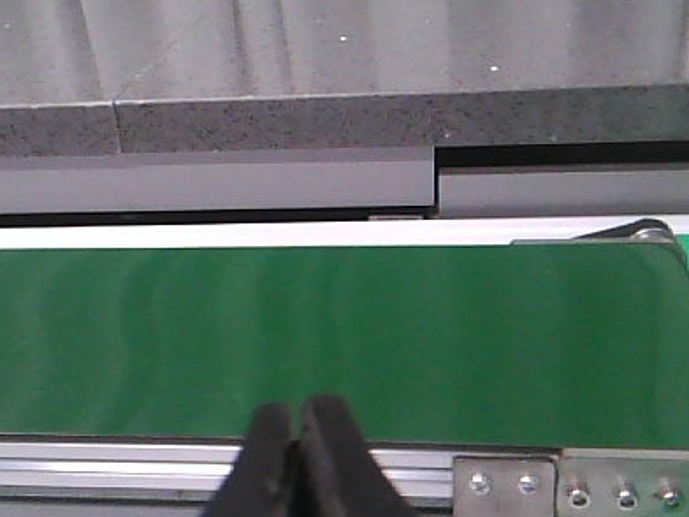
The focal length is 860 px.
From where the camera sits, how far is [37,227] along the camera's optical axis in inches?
25.28

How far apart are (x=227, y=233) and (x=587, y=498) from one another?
376 mm

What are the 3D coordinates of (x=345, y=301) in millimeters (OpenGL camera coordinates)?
(0, -19, -386)

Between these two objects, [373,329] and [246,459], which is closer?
[246,459]

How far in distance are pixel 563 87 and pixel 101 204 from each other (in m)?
0.337

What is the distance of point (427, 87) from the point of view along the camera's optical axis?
0.580 metres

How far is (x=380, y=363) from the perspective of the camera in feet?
1.129

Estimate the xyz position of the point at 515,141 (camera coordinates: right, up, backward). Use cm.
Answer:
(11.3, 7.8, -58.0)

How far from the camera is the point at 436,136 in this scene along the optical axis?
581 mm

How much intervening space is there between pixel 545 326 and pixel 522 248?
2.72 inches

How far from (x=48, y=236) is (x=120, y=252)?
20.9 cm

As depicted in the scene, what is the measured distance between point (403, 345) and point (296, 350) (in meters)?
0.044

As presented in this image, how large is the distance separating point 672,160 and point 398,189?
0.607ft

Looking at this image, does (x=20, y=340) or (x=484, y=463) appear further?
(x=20, y=340)

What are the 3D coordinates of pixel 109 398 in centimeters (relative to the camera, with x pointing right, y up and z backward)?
(-9.0, -5.3, -32.8)

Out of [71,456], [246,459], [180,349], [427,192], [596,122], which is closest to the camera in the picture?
[246,459]

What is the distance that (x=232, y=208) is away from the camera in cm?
63.1

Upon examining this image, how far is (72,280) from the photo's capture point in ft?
1.363

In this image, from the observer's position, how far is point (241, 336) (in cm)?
36.5

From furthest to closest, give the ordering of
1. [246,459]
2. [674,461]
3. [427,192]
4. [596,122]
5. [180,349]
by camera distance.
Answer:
[427,192] → [596,122] → [180,349] → [674,461] → [246,459]

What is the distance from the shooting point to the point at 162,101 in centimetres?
58.4

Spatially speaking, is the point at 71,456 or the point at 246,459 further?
the point at 71,456

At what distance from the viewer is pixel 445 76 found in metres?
0.600
